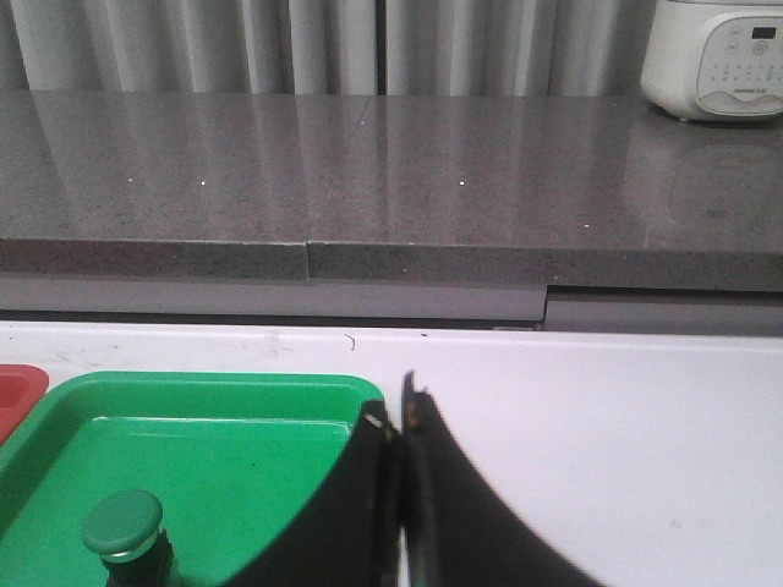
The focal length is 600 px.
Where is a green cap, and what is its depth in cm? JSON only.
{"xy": [120, 526], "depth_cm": 29.9}
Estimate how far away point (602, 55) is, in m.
1.08
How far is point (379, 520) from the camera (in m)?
0.07
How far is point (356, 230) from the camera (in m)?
0.58
